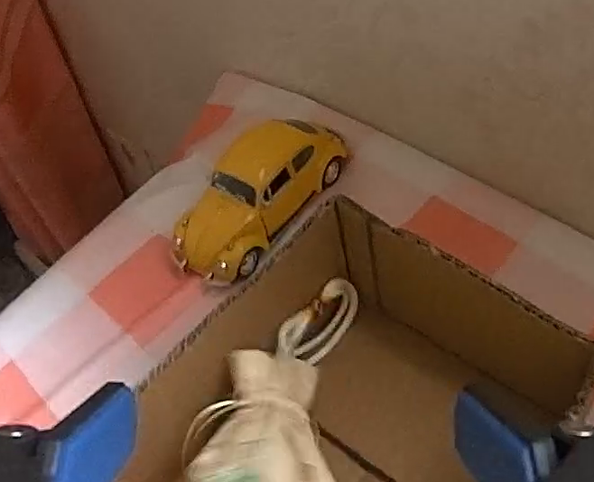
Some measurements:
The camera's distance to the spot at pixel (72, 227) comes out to 33.6 in.
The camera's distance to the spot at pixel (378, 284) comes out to 12.3 in.
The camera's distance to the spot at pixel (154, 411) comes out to 10.1 in.
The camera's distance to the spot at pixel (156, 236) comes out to 15.5 in.
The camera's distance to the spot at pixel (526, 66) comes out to 11.9 in.
